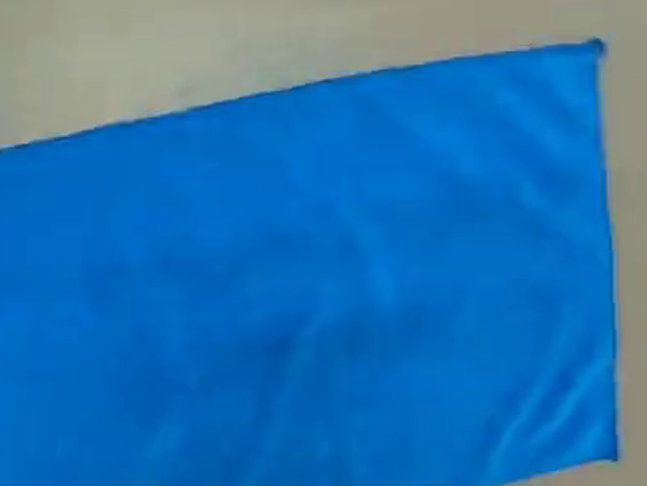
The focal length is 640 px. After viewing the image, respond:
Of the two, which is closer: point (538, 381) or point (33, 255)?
point (33, 255)

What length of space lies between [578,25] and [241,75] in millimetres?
245

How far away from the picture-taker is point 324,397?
1.643ft

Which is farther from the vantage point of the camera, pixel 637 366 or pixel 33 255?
pixel 637 366

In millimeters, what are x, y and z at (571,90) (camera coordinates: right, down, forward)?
(181, -110, 486)

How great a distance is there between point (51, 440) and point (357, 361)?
0.814 ft

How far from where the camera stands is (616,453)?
1.765 feet

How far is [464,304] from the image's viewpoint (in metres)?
0.502

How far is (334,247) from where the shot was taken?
1.586 ft

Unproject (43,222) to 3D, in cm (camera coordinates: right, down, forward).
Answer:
(-20.2, -1.5, 45.5)

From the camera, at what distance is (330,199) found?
0.478 meters

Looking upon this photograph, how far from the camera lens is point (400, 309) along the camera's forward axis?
0.497 meters

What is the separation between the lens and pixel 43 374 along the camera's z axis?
47.0cm

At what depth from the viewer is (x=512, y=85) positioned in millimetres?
481

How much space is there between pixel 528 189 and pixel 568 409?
0.614ft

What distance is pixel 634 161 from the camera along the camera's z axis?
1.647ft

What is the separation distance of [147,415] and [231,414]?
66mm

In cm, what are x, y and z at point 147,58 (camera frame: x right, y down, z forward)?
(-12.3, -12.7, 45.3)

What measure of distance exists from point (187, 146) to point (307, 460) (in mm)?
264

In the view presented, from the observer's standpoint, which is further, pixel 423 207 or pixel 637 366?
pixel 637 366

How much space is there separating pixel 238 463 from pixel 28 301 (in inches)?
8.10
